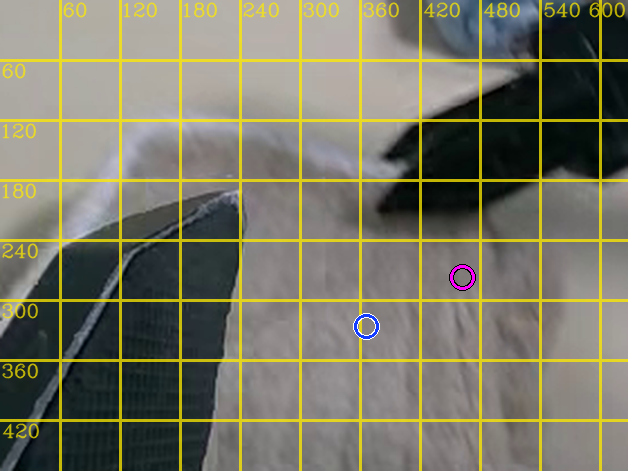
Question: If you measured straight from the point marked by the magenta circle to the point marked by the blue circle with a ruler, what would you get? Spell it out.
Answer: Four centimetres

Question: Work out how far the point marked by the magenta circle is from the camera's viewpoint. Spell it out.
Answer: Twenty-six centimetres

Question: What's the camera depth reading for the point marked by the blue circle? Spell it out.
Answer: Twenty-three centimetres

